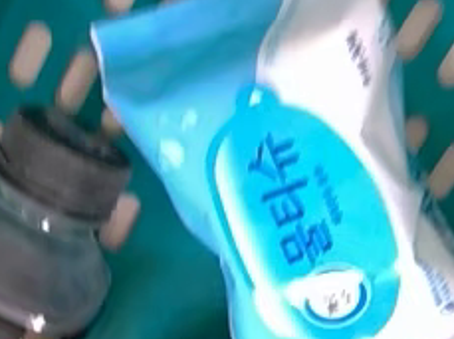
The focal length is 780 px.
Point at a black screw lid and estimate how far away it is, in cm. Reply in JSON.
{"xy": [48, 157], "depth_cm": 21.8}
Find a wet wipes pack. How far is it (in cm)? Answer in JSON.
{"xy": [254, 88], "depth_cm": 21.0}
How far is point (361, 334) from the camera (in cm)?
22.9
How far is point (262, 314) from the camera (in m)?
0.225
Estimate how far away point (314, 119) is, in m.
0.209
